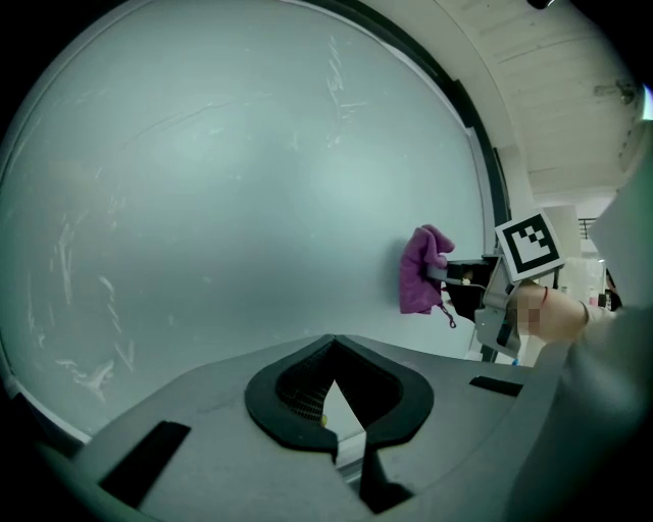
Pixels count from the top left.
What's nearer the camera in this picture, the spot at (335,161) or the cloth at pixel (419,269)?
Should be the spot at (335,161).
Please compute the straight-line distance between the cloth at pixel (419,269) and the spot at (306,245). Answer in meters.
0.167 meters
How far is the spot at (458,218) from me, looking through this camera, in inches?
Roughly 14.2 inches from the viewpoint.
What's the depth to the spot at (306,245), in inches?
Roughly 6.5 inches.
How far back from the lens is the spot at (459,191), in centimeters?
Roughly 37.7 centimeters from the viewpoint.
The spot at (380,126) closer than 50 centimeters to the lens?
yes
